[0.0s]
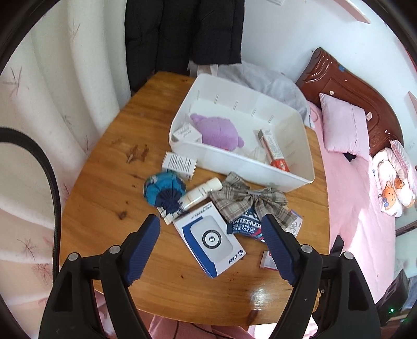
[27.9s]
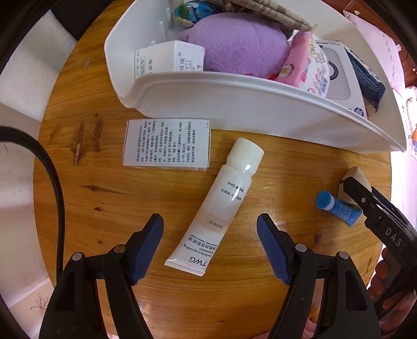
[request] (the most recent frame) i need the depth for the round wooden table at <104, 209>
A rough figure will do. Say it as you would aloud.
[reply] thirteen centimetres
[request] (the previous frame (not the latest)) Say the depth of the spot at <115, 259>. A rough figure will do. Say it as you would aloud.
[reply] six centimetres
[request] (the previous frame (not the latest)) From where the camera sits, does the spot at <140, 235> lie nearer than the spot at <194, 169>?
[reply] yes
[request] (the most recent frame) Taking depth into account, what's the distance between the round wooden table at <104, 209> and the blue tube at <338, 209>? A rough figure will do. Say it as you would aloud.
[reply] twenty-five centimetres
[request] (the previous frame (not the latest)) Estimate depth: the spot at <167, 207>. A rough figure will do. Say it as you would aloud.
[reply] twenty-four centimetres
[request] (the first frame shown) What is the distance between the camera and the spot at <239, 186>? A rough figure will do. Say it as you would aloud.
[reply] twenty-eight centimetres
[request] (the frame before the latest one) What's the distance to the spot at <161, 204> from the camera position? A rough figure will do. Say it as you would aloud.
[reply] twenty-three centimetres
